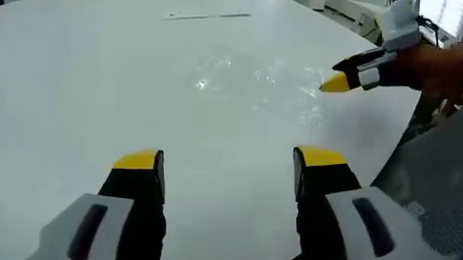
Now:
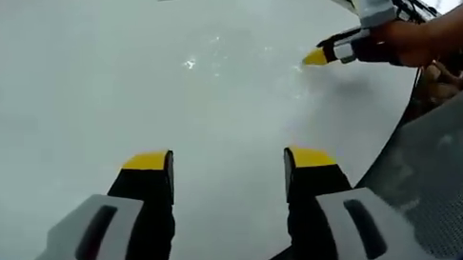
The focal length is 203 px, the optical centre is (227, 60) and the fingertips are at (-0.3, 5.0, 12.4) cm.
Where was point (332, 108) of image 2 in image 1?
[337, 129]
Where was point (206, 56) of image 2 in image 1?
[212, 77]
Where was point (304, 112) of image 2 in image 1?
[309, 133]
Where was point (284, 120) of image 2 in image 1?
[290, 140]
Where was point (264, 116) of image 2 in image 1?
[271, 136]
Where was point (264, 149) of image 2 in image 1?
[270, 165]
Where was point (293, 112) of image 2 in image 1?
[300, 133]
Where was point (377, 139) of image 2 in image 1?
[381, 157]
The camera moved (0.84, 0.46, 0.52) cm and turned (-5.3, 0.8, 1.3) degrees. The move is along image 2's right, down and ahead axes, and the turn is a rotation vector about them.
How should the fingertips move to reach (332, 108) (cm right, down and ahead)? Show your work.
Same point in image 1: (337, 129)
Lens distortion: too large to triangulate
Depth ≈ 28.4 cm
Right of the camera ≈ 16.4 cm
Down from the camera ≈ 7.6 cm
Offset = (right, down, depth) - fingertips = (16.4, 7.6, 28.4) - (-0.3, 5.0, 12.4) = (16.7, 2.6, 16.0) cm
Between the fingers? no
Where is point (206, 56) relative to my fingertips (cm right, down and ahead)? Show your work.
Same point in image 1: (212, 77)
Lens distortion: small
With the camera's turn undone = (212, 77) rotated by (5.3, -0.8, -1.3) degrees = (209, 59)
Disparity in x = 209 - 206 = 3 px, too small to triangulate
Depth ≈ 35.3 cm
Right of the camera ≈ -3.8 cm
Down from the camera ≈ -0.6 cm
Offset = (right, down, depth) - fingertips = (-3.8, -0.6, 35.3) - (-0.3, 5.0, 12.4) = (-3.5, -5.6, 22.9) cm
Between the fingers? no
